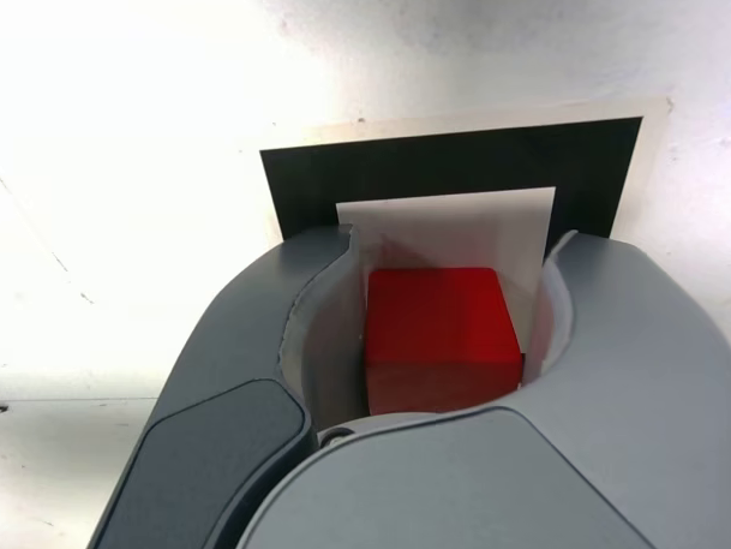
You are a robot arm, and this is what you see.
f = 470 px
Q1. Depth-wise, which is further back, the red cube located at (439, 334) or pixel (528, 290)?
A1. pixel (528, 290)

